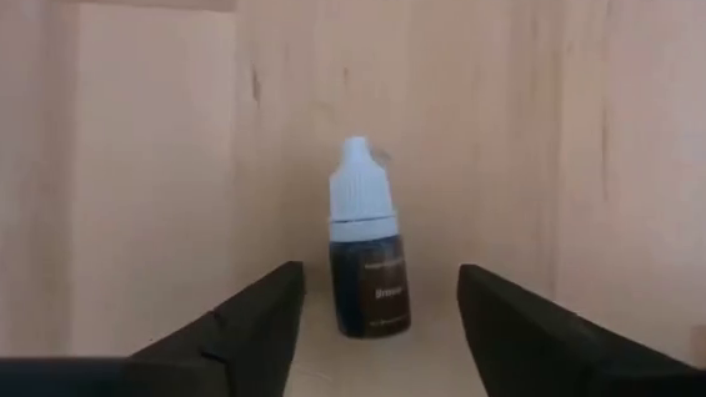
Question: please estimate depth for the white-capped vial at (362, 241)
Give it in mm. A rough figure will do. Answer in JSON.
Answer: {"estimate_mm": 94}

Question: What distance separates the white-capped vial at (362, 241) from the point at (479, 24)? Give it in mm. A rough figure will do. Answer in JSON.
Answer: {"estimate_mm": 71}

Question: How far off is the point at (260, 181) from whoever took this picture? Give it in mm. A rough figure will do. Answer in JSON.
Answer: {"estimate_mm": 110}

